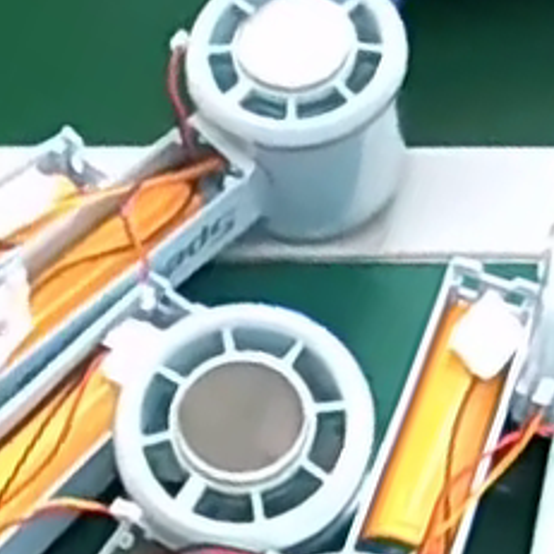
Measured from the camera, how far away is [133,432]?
12.76 inches

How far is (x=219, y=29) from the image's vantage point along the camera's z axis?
15.12 inches

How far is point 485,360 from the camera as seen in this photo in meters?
0.362

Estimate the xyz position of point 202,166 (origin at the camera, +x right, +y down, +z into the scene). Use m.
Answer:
(-0.020, -0.030, 0.390)

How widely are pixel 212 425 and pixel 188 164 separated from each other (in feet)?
0.309

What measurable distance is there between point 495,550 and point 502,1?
0.694 ft

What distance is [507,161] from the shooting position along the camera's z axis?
0.424 m

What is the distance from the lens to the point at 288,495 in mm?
317

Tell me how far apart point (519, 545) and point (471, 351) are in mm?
50

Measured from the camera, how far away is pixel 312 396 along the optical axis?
326 mm

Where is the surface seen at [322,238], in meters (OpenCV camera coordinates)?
(0.013, -0.011, 0.414)

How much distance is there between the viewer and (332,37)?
38.0 cm

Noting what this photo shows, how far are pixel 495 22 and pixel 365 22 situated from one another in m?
0.120

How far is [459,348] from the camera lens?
1.197ft

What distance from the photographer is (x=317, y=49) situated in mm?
379

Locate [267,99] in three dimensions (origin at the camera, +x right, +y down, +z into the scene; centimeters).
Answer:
(-0.2, -4.6, 37.3)
